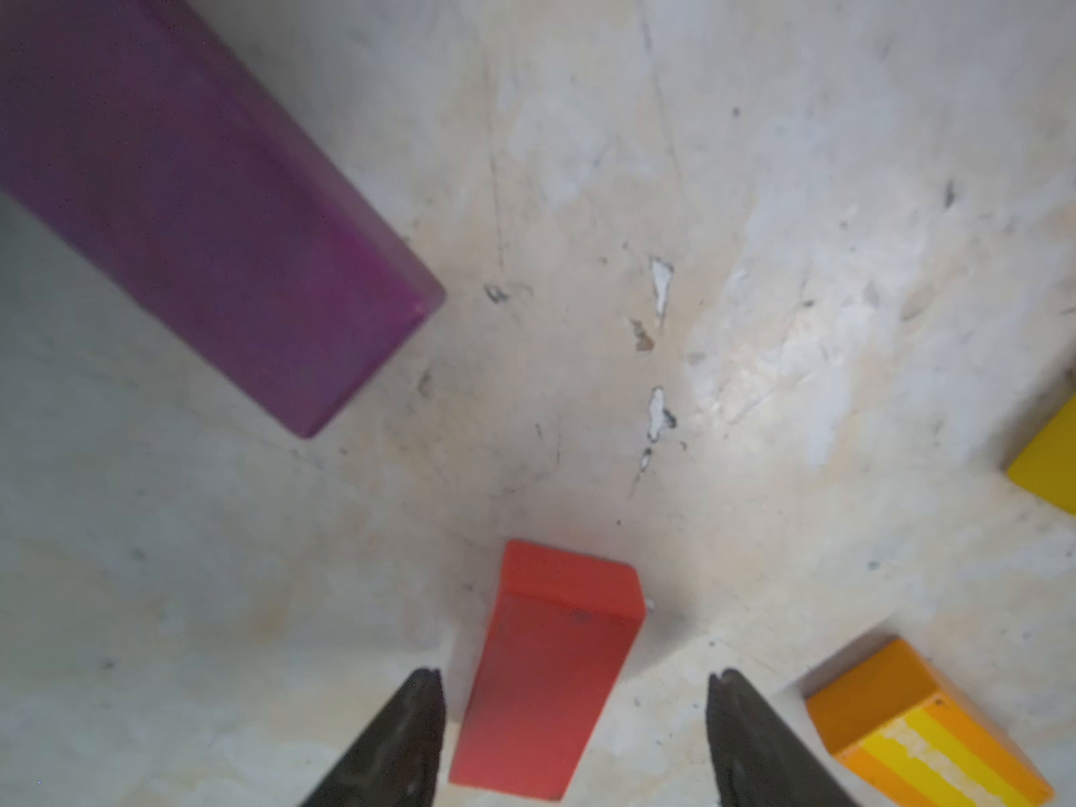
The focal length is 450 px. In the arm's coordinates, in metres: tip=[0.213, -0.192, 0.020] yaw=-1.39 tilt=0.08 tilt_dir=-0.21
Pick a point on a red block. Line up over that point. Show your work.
Red block: pixel (549, 670)
Spot straight below the gripper: (561, 678)
Gap right in the image ≈ -0.002 m
Gap up in the image ≈ 0.009 m
Image right, in the arm's axes = (cos(yaw), sin(yaw)) = (cos(-1.39), sin(-1.39)) = (0.180, -0.984)
Image up, in the arm's axes = (-sin(yaw), cos(yaw)) = (0.984, 0.180)
Move = gap right * image right + gap up * image up = -0.002 * (0.180, -0.984) + 0.009 * (0.984, 0.180) = (0.008, 0.004) m
Target = tip + move = (0.213, -0.192) + (0.008, 0.004) = (0.221, -0.188) m
Distance to move = sqrt(0.008^2 + 0.004^2) = 0.009 m
Already lined up (within 0.02 m)? 0.009 < 0.02, so yes
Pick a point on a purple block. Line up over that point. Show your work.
Purple block: pixel (181, 202)
Spot straight below the gripper: (561, 678)
Gap right in the image ≈ -0.046 m
Gap up in the image ≈ 0.085 m
Image right, in the arm's axes = (cos(yaw), sin(yaw)) = (cos(-1.39), sin(-1.39)) = (0.180, -0.984)
Image up, in the arm's axes = (-sin(yaw), cos(yaw)) = (0.984, 0.180)
Move = gap right * image right + gap up * image up = -0.046 * (0.180, -0.984) + 0.085 * (0.984, 0.180) = (0.075, 0.061) m
Target = tip + move = (0.213, -0.192) + (0.075, 0.061) = (0.288, -0.131) m
Distance to move = sqrt(0.075^2 + 0.061^2) = 0.097 m
Already lined up (within 0.02 m)? 0.097 >= 0.02, so no
